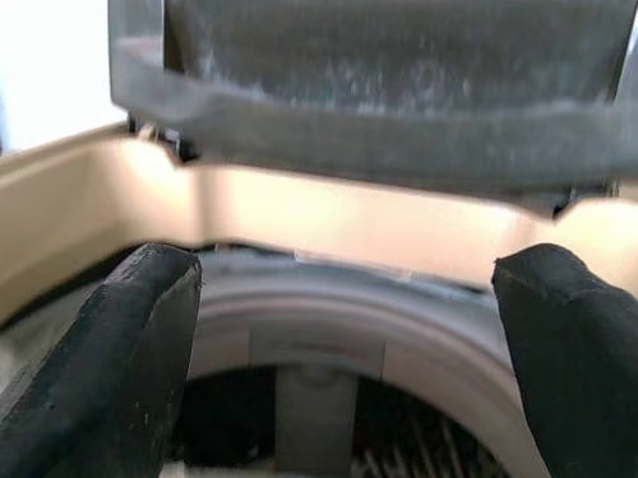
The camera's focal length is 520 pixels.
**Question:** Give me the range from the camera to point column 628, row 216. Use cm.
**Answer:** Somewhere near 32.3 centimeters.

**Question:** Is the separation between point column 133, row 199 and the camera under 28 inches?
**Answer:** Yes.

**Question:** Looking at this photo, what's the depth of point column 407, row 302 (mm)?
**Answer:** It's about 436 millimeters away.

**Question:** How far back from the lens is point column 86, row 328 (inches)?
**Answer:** Maybe 2.6 inches.

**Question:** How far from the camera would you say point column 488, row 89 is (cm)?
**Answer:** Roughly 35.6 centimeters from the viewpoint.

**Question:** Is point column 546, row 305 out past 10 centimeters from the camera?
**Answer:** No.

